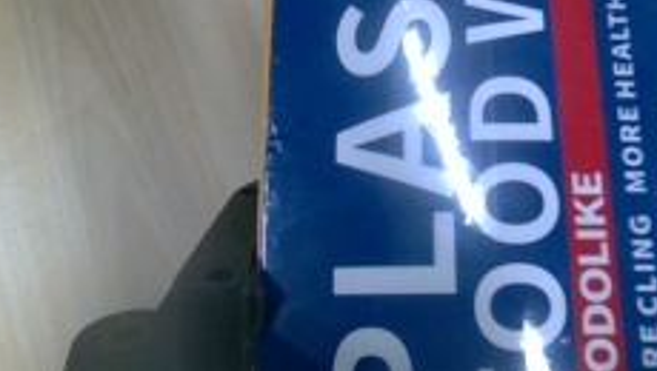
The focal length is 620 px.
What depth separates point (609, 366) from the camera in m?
0.06

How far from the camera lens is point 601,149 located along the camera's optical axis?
0.06 metres

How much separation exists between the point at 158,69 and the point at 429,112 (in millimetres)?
188

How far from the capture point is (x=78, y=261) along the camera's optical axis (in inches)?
8.86

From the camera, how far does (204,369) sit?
0.07 metres

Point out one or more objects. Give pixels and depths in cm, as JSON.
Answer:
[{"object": "box", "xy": [472, 198], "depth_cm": 6.4}]

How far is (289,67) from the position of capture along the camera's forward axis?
70 mm

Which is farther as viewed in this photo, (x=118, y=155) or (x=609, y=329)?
(x=118, y=155)

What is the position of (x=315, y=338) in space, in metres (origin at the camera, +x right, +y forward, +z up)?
(-0.001, 0.064, -0.016)

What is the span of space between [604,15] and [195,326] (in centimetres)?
5.5

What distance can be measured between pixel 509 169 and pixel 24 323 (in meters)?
0.21

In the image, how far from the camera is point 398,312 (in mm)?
63

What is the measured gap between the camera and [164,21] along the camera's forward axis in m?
0.24

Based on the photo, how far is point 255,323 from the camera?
0.213ft

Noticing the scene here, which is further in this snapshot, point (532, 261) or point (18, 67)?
point (18, 67)

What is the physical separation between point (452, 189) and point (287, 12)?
1.09 inches

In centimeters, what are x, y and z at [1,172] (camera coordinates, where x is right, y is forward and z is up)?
(-11.7, 23.7, 0.5)
